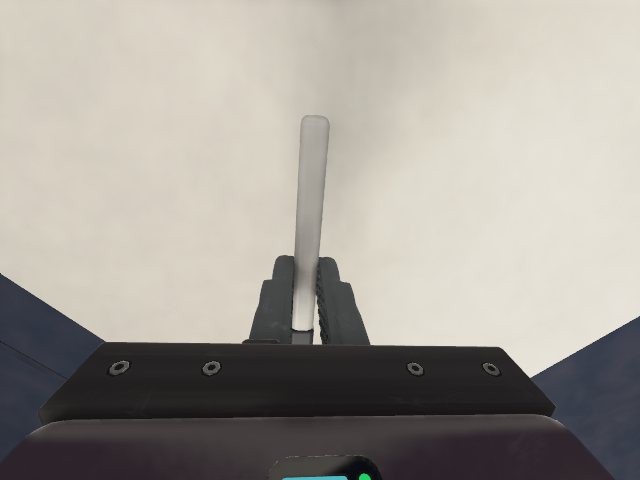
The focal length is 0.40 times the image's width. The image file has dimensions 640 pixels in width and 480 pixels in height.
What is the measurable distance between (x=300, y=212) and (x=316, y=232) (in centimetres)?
1.4

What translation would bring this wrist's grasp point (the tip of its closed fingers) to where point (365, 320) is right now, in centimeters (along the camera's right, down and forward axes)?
(5.4, 6.1, 10.5)

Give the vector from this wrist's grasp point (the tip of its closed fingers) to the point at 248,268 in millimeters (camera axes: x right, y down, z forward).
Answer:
(-54, 7, 75)

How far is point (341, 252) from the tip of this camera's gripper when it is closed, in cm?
8.1

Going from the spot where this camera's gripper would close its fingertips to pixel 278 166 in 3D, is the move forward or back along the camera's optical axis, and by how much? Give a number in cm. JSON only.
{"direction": "forward", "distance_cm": 4.5}

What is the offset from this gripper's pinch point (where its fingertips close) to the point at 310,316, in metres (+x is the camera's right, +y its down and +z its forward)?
(0.003, 0.028, 0.001)

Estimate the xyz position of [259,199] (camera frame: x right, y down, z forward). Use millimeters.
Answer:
(-48, -32, 216)

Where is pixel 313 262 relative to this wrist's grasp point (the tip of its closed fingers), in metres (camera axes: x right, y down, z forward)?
(0.005, -0.006, -0.013)

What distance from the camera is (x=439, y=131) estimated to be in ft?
0.68

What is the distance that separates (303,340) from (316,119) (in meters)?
0.13

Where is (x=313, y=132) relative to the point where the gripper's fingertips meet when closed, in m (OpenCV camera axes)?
(0.006, -0.068, -0.038)

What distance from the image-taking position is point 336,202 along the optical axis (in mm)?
221

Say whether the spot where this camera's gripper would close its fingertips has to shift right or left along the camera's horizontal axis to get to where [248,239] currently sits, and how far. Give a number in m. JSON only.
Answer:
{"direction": "left", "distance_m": 0.052}

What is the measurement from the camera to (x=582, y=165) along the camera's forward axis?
0.734ft

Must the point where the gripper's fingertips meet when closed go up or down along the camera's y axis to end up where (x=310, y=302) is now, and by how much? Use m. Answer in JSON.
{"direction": "down", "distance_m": 0.018}

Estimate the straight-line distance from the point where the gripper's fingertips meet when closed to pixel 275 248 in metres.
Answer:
0.08

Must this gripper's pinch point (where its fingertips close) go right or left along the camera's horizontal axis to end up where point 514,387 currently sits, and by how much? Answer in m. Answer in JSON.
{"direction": "right", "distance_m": 0.057}

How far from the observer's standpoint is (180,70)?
0.592 ft

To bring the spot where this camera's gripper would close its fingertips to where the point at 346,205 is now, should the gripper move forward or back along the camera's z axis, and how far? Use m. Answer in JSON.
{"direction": "forward", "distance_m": 0.060}
